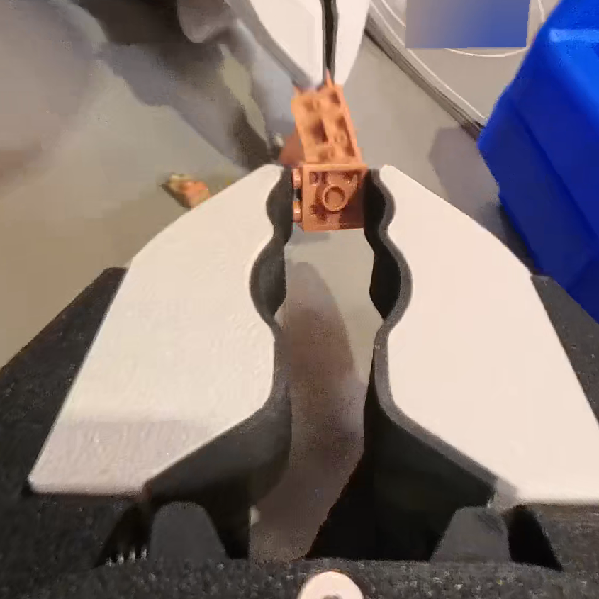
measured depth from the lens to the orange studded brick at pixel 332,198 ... 13.5 cm.
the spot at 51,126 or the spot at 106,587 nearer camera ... The spot at 106,587.
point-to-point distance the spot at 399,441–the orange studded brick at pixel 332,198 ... 7.5 cm.
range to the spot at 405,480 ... 7.7 cm.
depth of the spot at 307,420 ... 17.7 cm.
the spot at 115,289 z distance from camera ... 9.3 cm.
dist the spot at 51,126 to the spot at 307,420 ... 14.3 cm.
